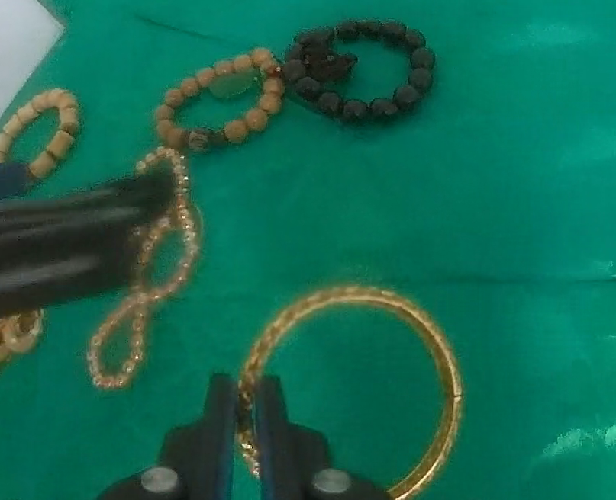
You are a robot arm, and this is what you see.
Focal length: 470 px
camera-to-spot at pixel (177, 175) distance (cm): 23.2
the spot at pixel (281, 437) distance from lens (cm): 9.1
the spot at pixel (281, 437) distance from the spot at pixel (177, 175) (cm): 17.2
farther item, the spot at pixel (571, 450) vs the spot at pixel (185, 216): spot at pixel (185, 216)
